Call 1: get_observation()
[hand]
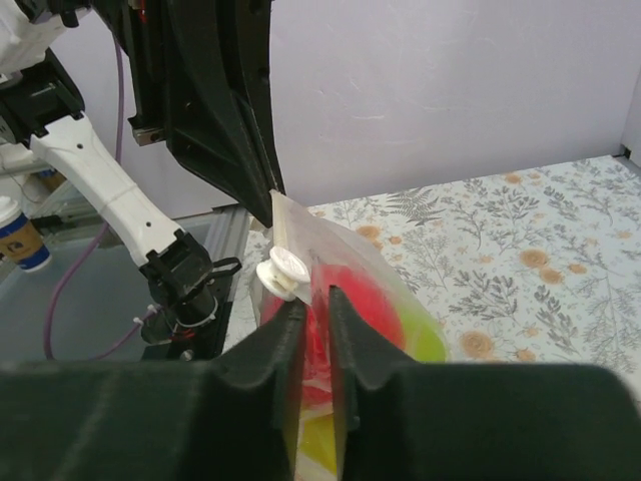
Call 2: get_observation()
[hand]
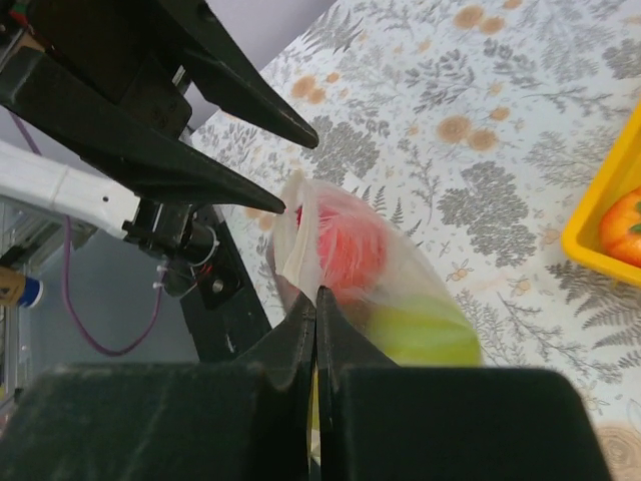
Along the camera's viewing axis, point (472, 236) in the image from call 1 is 63.3 cm out.
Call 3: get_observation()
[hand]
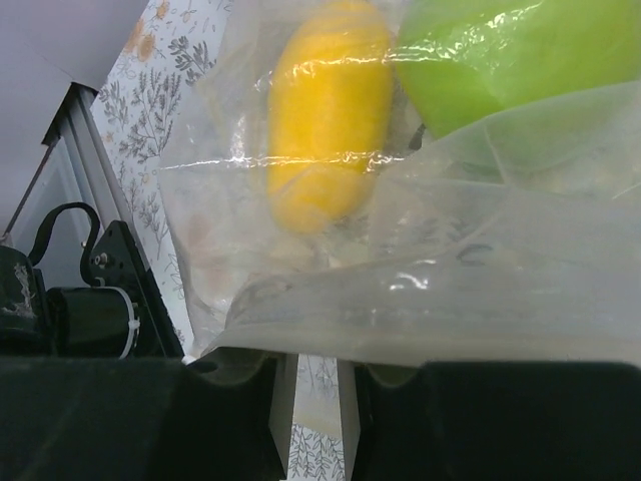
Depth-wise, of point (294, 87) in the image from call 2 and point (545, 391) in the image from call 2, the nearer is point (545, 391) in the image from call 2.
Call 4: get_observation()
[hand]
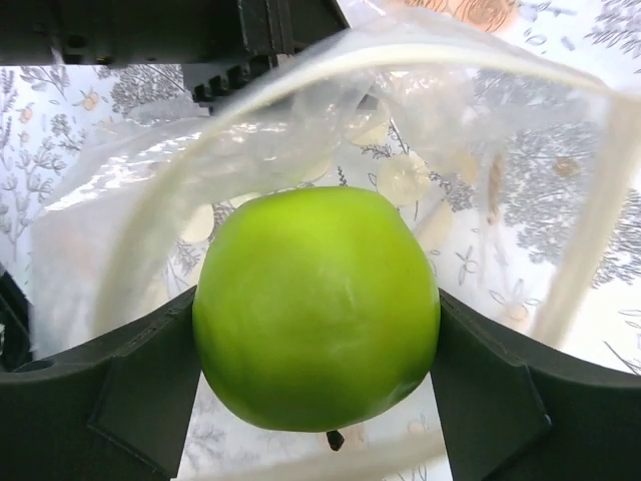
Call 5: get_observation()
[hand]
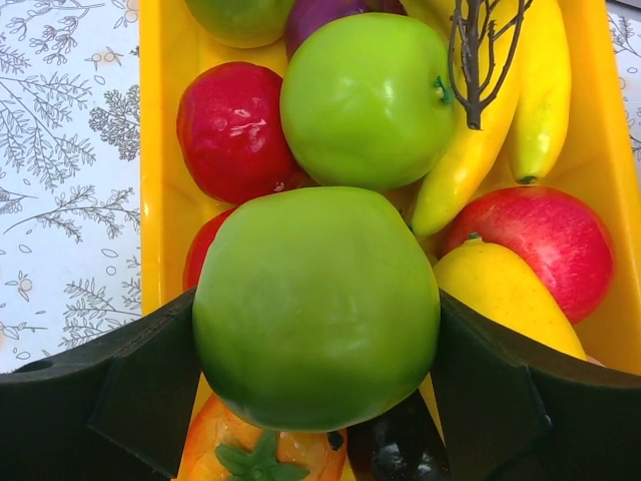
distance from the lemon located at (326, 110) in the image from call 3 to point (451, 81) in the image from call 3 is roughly 6.0 cm
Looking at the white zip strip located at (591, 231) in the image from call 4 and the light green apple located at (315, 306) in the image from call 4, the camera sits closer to the light green apple.
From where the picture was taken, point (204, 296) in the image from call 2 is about 58.8 cm away.
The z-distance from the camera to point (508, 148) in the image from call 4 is 20.7 cm.
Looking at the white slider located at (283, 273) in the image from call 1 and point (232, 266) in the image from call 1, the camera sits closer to the white slider located at (283, 273) in the image from call 1.
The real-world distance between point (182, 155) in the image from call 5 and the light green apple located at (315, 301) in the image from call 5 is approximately 14.3 cm.
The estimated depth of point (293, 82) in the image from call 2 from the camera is 66.9 cm.
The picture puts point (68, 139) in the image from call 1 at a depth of 46.2 cm.
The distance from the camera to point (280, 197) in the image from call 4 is 11.2 cm.
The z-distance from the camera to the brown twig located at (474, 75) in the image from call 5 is 16.0 cm.
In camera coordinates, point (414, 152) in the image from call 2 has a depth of 50.5 cm.
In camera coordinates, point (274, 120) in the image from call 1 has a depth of 72.9 cm.
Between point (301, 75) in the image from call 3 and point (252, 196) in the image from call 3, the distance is 8.7 cm.
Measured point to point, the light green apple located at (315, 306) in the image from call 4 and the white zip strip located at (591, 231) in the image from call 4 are 16.8 cm apart.
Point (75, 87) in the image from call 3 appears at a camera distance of 47.8 cm.
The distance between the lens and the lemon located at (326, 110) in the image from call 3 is 19.5 cm.
